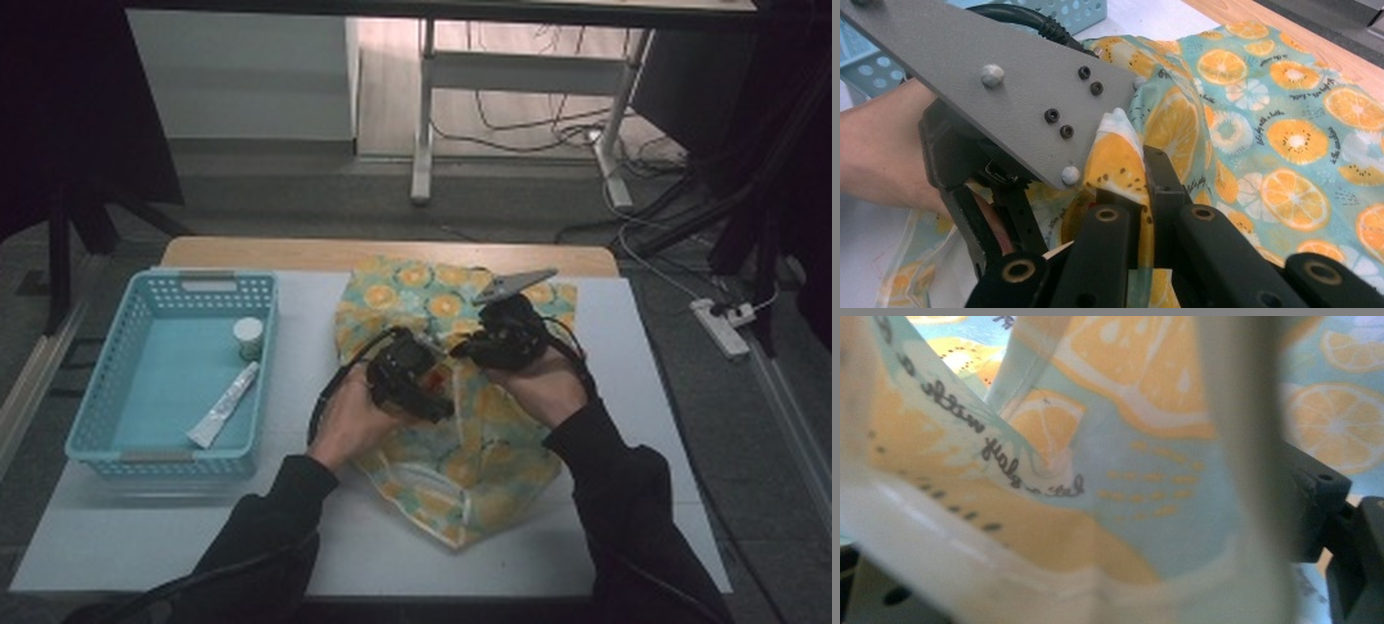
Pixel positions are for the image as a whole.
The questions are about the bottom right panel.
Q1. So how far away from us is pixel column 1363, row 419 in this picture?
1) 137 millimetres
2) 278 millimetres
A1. 1) 137 millimetres

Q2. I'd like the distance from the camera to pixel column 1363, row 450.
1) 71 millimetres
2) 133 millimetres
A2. 2) 133 millimetres

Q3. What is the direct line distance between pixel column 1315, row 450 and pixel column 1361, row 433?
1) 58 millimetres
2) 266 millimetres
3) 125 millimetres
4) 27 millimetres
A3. 4) 27 millimetres

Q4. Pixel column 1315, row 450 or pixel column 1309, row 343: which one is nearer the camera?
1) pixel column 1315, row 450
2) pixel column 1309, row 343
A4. 1) pixel column 1315, row 450

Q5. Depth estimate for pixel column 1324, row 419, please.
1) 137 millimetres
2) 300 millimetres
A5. 1) 137 millimetres

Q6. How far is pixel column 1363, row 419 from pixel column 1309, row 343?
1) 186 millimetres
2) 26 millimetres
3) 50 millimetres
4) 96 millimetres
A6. 3) 50 millimetres

